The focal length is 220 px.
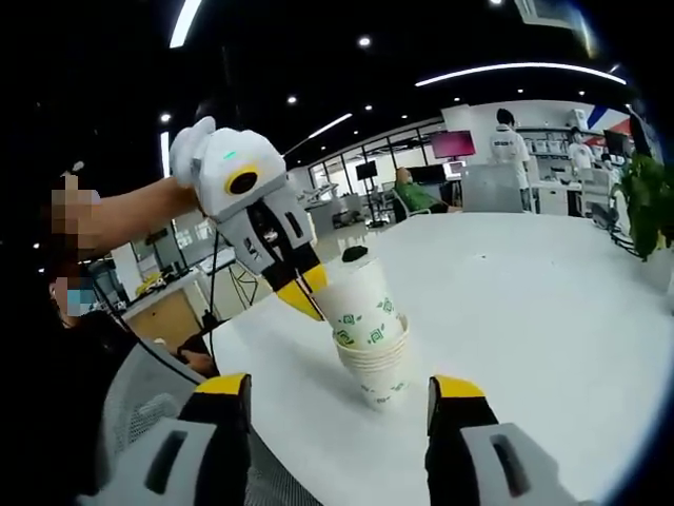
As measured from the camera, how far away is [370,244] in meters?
0.886

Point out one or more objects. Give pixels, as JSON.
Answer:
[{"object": "bare forearm", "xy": [132, 216]}]

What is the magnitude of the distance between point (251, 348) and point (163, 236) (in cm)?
633.6

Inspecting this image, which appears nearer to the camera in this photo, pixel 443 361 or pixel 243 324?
pixel 443 361

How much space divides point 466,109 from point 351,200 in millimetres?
3627

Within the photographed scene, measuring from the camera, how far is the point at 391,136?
4.860 m

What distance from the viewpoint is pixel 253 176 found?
14.8 centimetres

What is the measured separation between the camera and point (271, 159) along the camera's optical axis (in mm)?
149

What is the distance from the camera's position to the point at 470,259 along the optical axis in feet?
1.689

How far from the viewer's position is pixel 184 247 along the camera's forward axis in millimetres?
4795

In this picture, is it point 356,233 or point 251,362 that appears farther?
point 356,233

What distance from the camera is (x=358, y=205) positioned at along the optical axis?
210.98 inches

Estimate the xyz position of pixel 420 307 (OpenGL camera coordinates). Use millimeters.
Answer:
(155, -69, -395)

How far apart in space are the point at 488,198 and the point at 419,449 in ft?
5.234

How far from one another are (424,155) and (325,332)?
5.536m

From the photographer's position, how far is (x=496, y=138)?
144.5cm

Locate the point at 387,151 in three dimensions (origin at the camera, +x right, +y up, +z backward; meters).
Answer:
(1.259, 3.085, -5.048)

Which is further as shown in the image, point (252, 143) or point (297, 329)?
point (297, 329)
